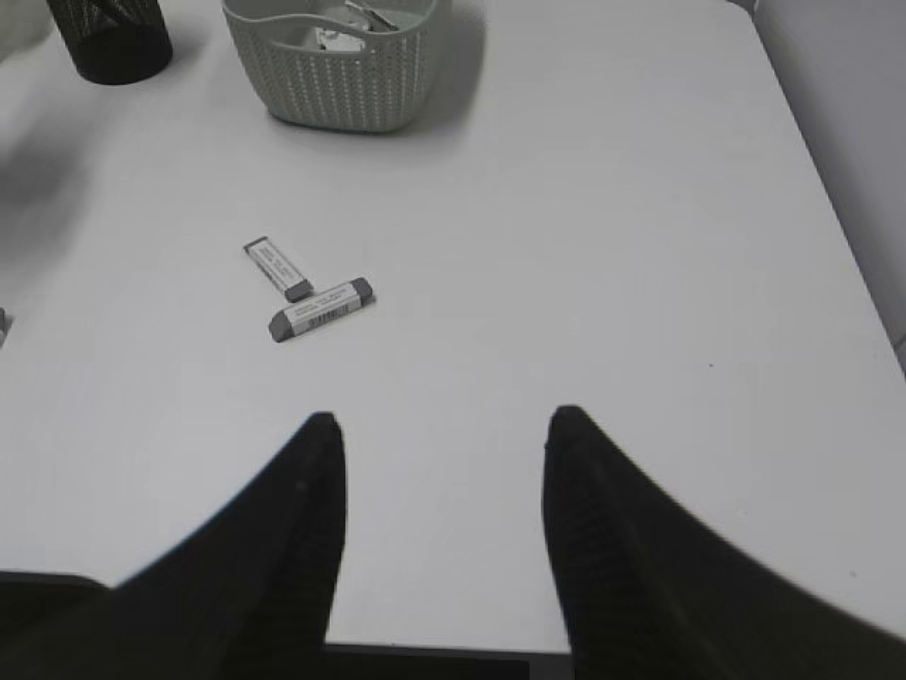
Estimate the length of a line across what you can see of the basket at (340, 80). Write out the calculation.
Physical size: about 14.0 cm
Opposite edges: (244, 67), (439, 67)
Size in pixels = 439 - 244 = 195 px
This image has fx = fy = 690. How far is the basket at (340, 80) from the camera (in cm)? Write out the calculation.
Distance from the camera = focal length * physical size / size in pixels = 690 * 14.0 / 195 = 49.5 cm
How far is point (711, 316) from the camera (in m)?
0.430
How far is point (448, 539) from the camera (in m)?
0.340
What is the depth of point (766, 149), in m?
0.531
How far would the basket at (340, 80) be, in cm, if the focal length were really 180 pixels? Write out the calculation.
Distance from the camera = focal length * physical size / size in pixels = 180 * 14.0 / 195 = 12.9 cm
